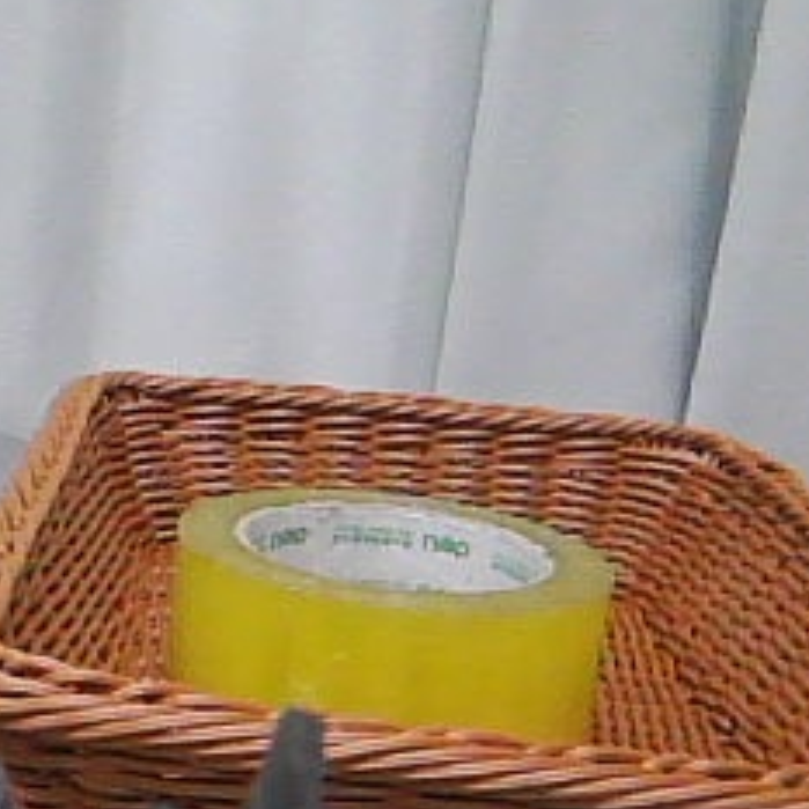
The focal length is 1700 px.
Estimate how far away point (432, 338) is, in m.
0.775
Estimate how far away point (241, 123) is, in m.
0.753
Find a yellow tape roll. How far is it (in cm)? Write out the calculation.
Position in the image: (362, 602)
Edge pixels: (177, 578), (600, 636)
Apparent size = √((600 − 177)² + (636 − 578)²) = 427 px
Physical size ≈ 10.2 cm
Depth = focal length × physical size ÷ apparent size = 1700 × 10.2 ÷ 427 = 40.6 cm
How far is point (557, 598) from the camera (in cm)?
40.2
